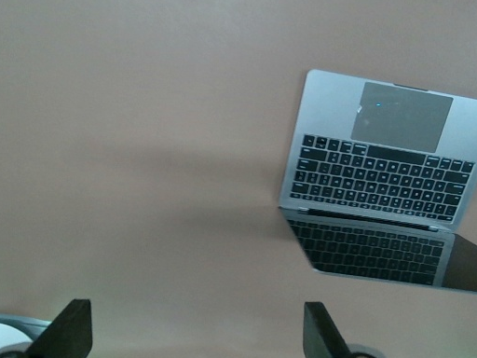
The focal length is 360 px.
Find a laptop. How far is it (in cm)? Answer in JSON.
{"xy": [388, 158], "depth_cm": 54.3}
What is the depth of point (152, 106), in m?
0.515
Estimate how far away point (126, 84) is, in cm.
50.5
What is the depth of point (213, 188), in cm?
55.4
